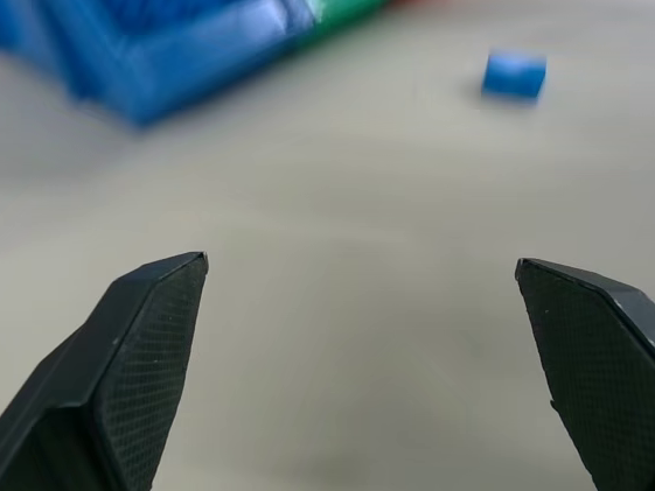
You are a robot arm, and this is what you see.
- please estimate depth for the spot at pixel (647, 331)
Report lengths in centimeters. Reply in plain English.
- The camera is 7 cm from the spot at pixel (647, 331).
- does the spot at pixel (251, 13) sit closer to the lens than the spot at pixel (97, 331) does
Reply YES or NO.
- NO
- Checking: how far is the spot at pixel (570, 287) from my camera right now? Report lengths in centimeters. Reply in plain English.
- About 8 cm.
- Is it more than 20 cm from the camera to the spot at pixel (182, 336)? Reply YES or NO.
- NO
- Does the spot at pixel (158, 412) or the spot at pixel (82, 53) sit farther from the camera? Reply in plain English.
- The spot at pixel (82, 53) is the farther one.
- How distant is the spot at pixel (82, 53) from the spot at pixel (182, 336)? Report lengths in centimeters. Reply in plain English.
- They're about 21 cm apart.
